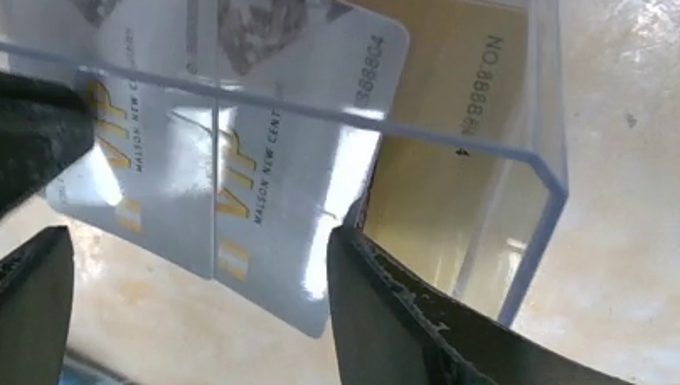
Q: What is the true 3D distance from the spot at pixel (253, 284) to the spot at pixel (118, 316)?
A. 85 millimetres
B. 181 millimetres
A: A
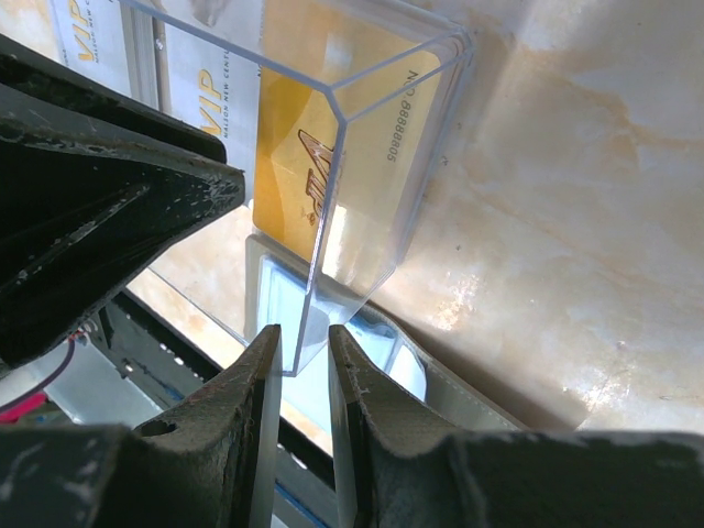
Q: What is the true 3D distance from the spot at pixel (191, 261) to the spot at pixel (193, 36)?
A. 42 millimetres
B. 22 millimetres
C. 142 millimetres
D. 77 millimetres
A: C
